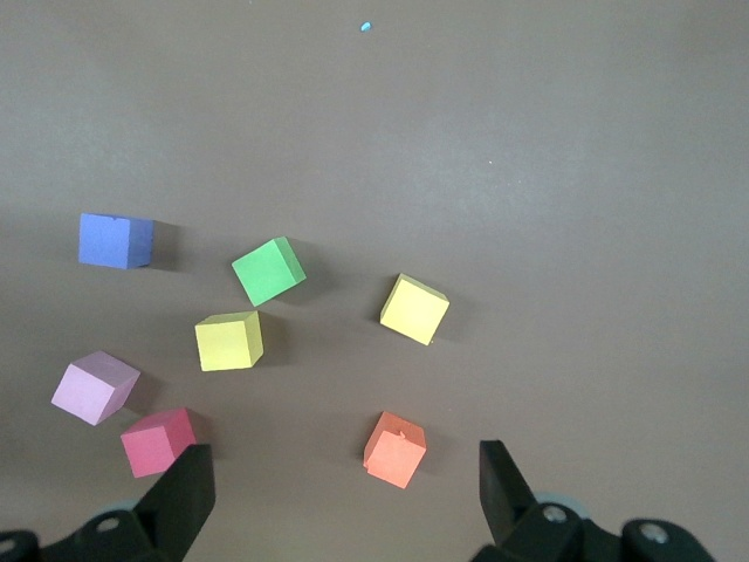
Please determine how far apart the pink cube near 95,386 and the purple cube near 115,239 are. Report lengths in inches. 7.3
How wide do my fingers need to spread to hold the pink cube near 95,386 (inches)? 3.3
How wide should I open the fingers to get around the green cube near 267,269 (inches)? 2.9
The orange cube near 397,451 — how wide is it in reality (inches)? 2.7
